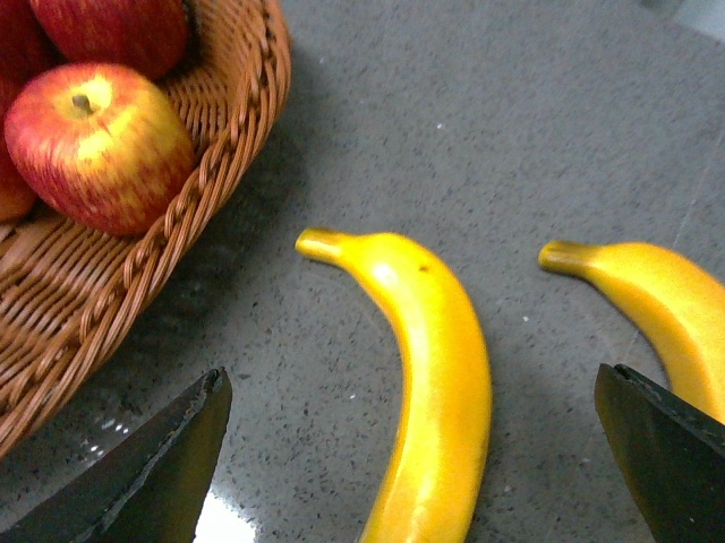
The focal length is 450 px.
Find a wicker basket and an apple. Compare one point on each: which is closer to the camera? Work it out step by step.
Wicker basket: at (76, 283), depth ≈ 21.7 cm
Apple: at (99, 141), depth ≈ 17.7 cm
Compare the depths: 17.7 < 21.7
Closer to the camera: apple
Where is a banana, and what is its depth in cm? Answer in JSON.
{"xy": [432, 483], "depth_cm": 16.8}
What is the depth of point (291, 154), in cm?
27.4
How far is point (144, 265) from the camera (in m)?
0.166
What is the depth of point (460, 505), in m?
0.167
